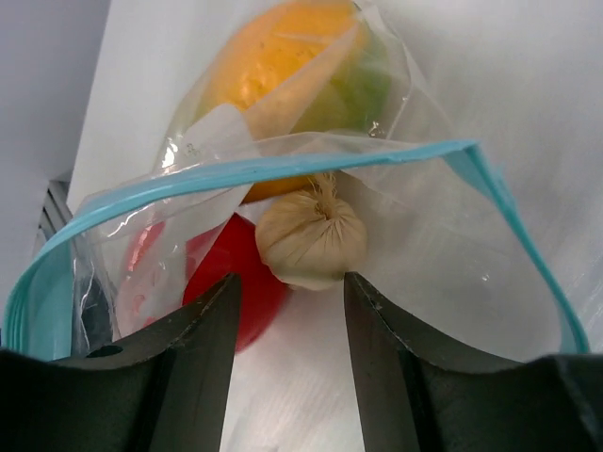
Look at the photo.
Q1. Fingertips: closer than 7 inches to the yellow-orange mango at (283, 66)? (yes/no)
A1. yes

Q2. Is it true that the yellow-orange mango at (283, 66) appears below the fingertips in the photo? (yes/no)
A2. no

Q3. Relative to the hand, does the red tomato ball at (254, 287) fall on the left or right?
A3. left

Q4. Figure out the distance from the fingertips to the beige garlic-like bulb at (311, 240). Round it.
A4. approximately 0.02 meters

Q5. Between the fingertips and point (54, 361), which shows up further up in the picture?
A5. the fingertips

